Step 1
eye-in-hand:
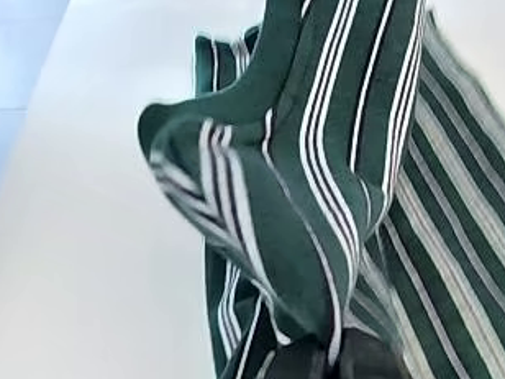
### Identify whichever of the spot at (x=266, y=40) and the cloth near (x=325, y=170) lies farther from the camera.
The spot at (x=266, y=40)

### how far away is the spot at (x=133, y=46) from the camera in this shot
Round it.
Approx. 41 cm

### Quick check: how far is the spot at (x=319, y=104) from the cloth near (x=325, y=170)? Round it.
Approx. 2 cm

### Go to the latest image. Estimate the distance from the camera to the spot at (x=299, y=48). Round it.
Approx. 15 cm

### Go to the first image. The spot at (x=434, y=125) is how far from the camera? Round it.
Approx. 29 cm

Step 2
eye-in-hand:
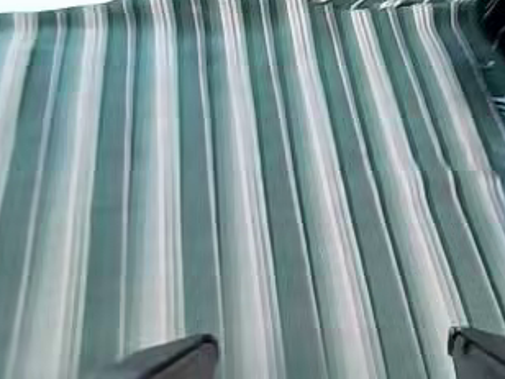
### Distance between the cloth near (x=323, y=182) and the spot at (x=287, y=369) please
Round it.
Approx. 9 cm

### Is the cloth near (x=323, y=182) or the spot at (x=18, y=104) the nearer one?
The cloth near (x=323, y=182)

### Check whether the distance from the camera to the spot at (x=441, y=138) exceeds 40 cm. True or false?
False

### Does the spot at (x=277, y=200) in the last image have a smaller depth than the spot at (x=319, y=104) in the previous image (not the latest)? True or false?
False

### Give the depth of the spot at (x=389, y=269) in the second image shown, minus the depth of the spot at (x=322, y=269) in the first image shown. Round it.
10 cm

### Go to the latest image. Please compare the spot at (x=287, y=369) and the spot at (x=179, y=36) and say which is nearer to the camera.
The spot at (x=287, y=369)

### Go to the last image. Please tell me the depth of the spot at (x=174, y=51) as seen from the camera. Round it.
Approx. 29 cm

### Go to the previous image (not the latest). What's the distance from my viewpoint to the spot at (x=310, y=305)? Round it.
Approx. 9 cm

